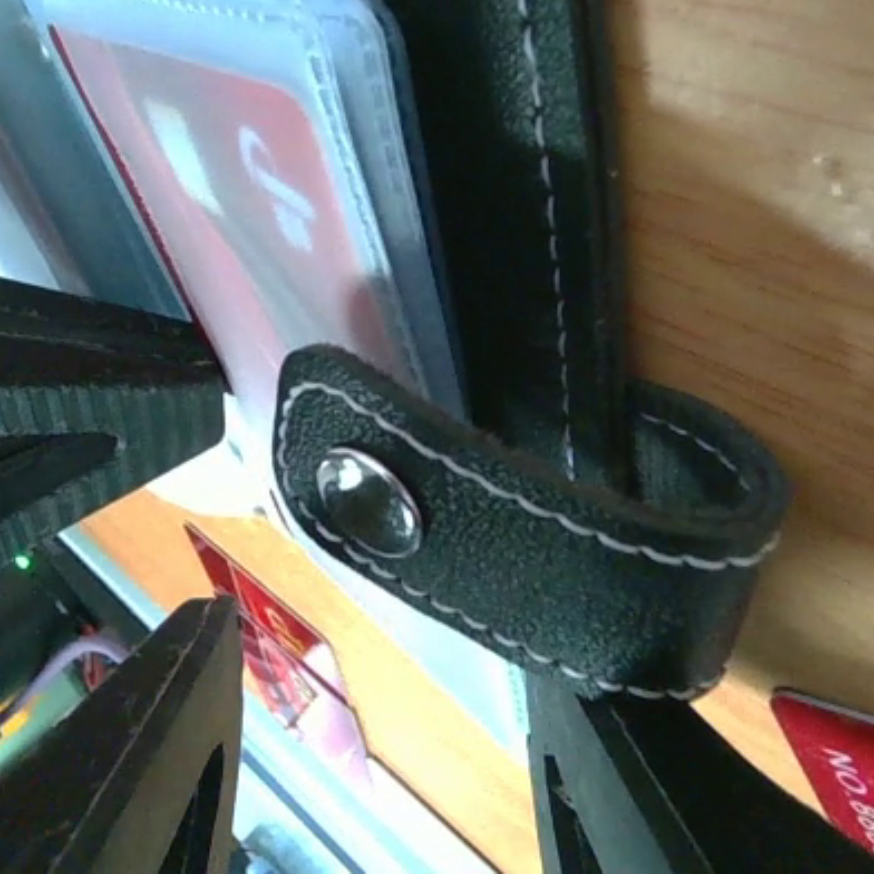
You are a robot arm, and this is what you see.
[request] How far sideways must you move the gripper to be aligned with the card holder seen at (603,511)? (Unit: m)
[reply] 0.014 metres right or so.
